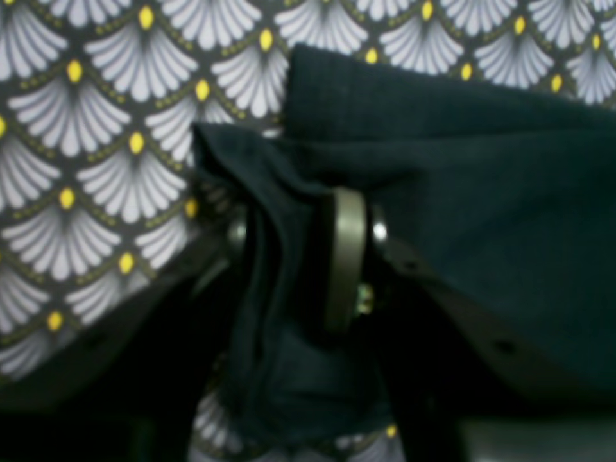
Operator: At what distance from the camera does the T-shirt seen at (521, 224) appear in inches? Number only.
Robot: 5.0
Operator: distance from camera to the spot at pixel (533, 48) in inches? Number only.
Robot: 5.5
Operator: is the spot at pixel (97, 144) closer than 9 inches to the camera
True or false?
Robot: true
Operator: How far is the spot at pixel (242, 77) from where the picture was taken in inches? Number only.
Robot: 4.7
